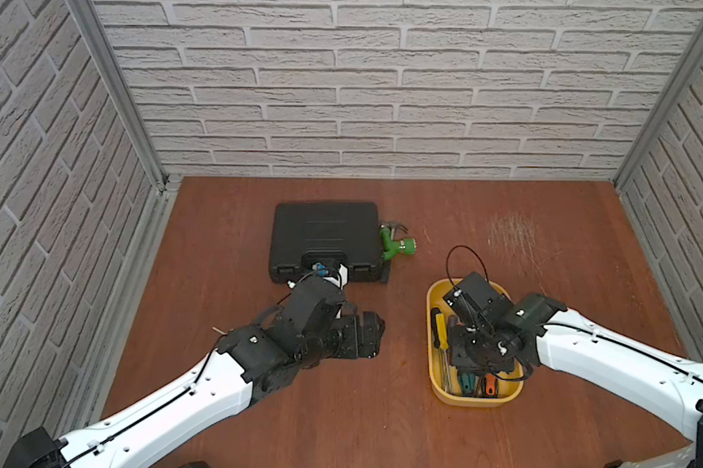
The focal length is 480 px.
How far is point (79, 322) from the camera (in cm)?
93.8
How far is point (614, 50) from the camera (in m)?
0.998
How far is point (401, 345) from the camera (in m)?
0.953
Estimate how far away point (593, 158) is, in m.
1.219
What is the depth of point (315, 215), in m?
1.101
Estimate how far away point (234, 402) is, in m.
0.528
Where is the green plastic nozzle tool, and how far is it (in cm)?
(391, 248), 106.6 cm
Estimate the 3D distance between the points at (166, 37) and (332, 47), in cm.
33.3
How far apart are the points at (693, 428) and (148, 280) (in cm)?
98.1
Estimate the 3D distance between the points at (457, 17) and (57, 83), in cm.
74.4
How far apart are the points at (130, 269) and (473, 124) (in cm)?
86.7
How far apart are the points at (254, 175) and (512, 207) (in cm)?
65.6
